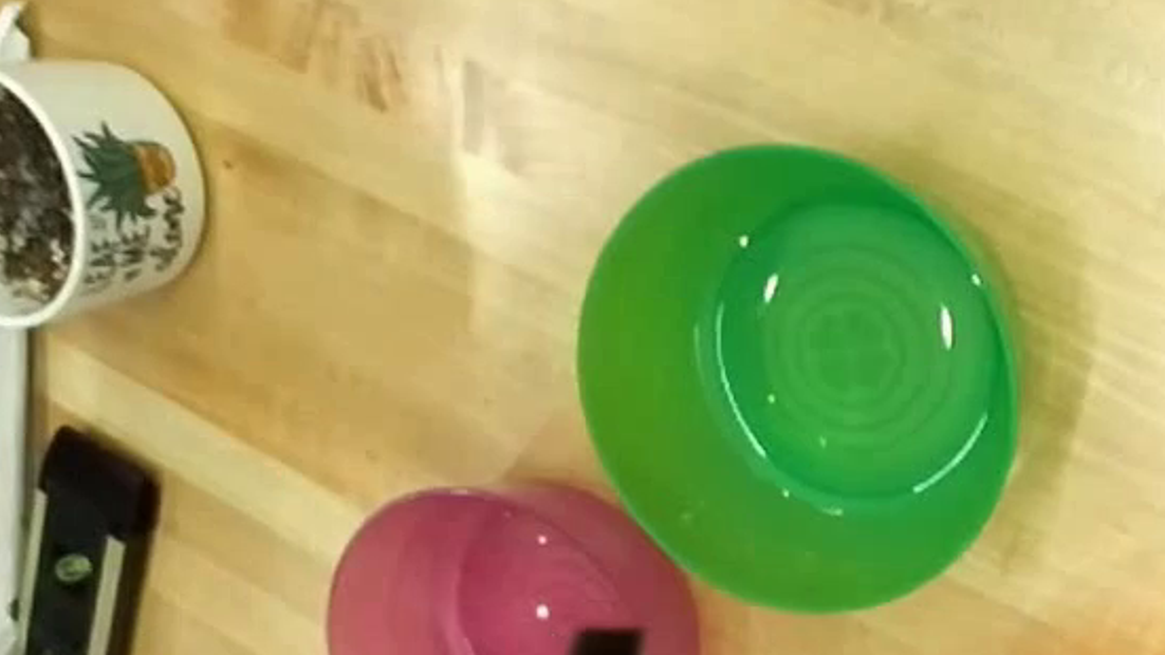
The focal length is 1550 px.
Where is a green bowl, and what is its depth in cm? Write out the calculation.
Location: (793, 303)
Opposite edges: (797, 148), (797, 609)
Size in the image = 609 - 148 = 461 px
Actual size ≈ 11.9 cm
Distance from the camera = focal length × actual size / size in the image = 1550 × 11.9 / 461 = 40.0 cm
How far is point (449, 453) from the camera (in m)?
0.501
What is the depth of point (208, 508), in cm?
55.6
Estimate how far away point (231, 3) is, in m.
0.480
